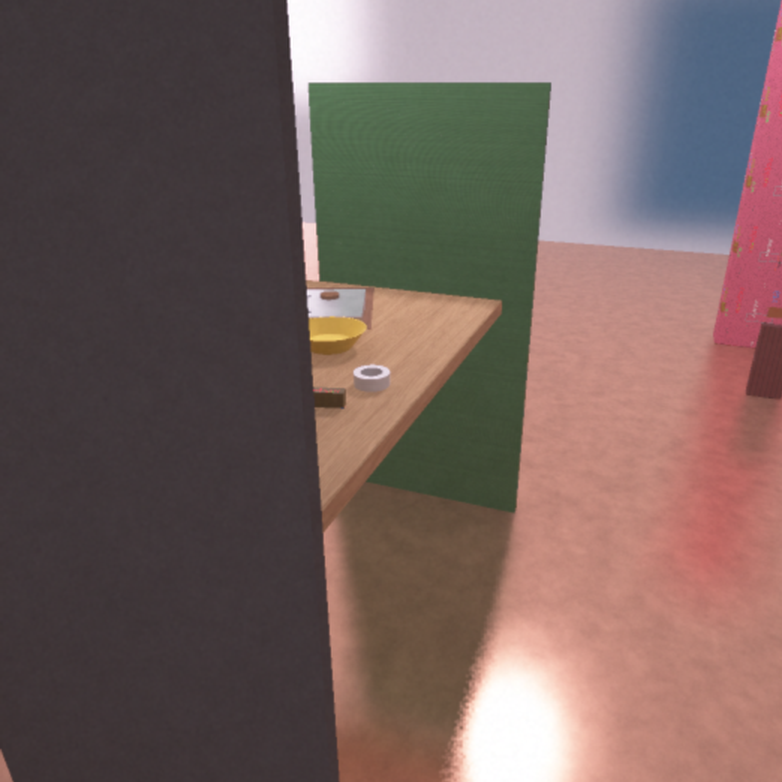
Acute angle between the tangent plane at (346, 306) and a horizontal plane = 0 deg
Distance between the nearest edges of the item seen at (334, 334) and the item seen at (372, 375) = 8.3 cm
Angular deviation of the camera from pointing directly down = 65 deg
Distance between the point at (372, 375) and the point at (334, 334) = 18.4 cm
